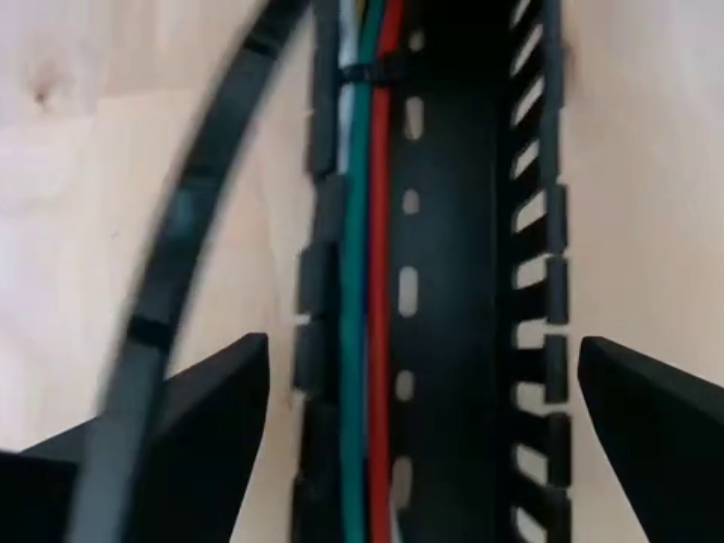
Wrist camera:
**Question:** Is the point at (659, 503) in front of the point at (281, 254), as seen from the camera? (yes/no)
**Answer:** Yes

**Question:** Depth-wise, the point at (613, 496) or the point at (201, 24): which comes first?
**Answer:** point at (613, 496)

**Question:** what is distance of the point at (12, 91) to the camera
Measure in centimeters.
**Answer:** 14.3

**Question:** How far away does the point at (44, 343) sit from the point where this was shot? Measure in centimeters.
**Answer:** 13.0

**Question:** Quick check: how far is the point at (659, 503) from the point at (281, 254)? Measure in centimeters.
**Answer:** 10.1

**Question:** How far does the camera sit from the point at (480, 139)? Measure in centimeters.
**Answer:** 13.4

